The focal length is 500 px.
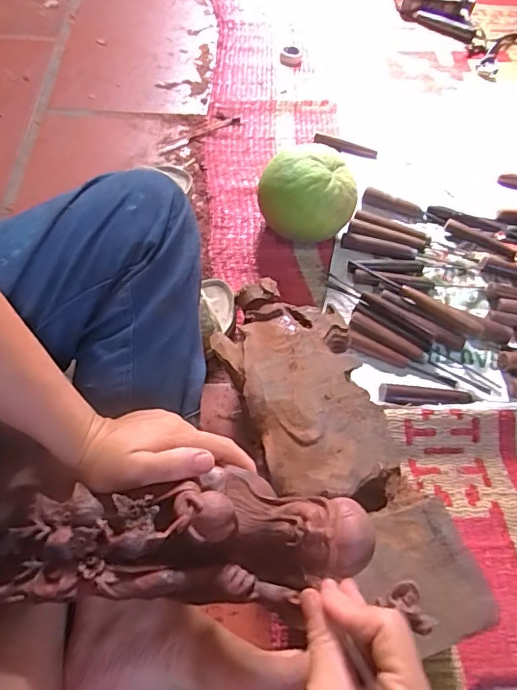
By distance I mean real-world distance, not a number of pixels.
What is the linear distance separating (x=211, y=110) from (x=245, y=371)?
559mm

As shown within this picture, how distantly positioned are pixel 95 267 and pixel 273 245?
34.6cm

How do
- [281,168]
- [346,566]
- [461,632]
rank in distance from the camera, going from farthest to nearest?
1. [281,168]
2. [461,632]
3. [346,566]

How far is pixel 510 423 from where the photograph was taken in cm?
57.9

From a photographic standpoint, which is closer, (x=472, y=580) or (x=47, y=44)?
(x=472, y=580)

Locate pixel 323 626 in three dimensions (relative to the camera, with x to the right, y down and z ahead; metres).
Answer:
(0.036, 0.154, 0.304)

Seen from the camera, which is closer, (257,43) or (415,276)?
(415,276)

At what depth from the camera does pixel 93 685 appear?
0.408 m

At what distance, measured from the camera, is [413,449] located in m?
0.569

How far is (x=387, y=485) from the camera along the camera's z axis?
0.464 metres

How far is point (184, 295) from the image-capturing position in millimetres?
462

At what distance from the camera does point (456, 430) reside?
0.572 meters

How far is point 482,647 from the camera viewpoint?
491 millimetres

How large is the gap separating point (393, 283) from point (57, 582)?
51.1 centimetres

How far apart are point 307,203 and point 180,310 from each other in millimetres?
254

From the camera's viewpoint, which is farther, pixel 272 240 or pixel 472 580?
pixel 272 240

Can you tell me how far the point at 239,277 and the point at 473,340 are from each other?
31.3cm

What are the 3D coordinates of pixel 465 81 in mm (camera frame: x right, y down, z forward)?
(420, -537, 949)

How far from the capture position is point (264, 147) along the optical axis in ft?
2.648

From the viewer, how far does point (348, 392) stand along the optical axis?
1.665ft

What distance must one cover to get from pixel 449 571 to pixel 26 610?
333 mm

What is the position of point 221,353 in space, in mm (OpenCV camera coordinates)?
(-40, 6, 528)

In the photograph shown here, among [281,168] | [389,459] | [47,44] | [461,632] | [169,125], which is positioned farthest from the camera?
[47,44]
